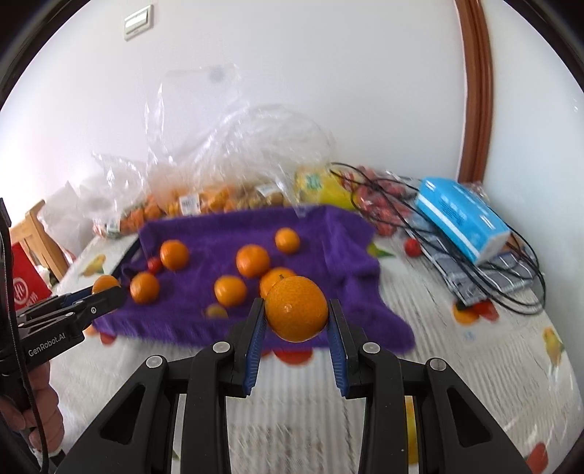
### checking depth order, pixel <341, 419> or pixel <283, 139> nearer the camera?
pixel <341, 419>

### How far from pixel <182, 289> is pixel <267, 242>?
0.140 meters

### Would you say pixel <302, 184> lies more than 0.2 meters from where the camera is?
yes

### What's the as-the-crow-flies distance from pixel <322, 93> to pixel <283, 139>?
0.192 meters

### Depth-wise, pixel <322, 93> or pixel <267, 242>: which comes first?
pixel <267, 242>

### does pixel <182, 289> sit further than 0.2 meters away from the lens
yes

